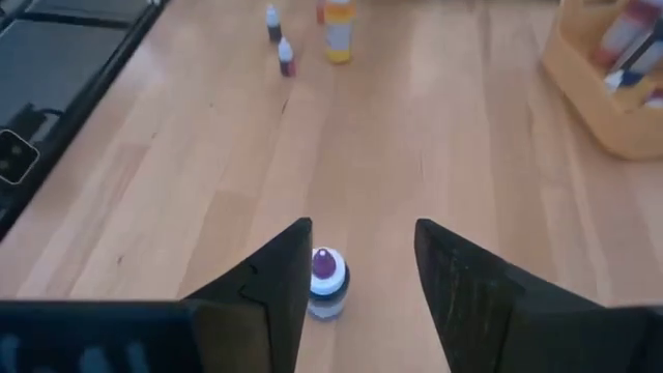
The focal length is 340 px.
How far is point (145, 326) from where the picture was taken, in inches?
approx. 1.4 in
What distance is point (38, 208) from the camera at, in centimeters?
approx. 33.1 cm
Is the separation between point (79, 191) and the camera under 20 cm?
no
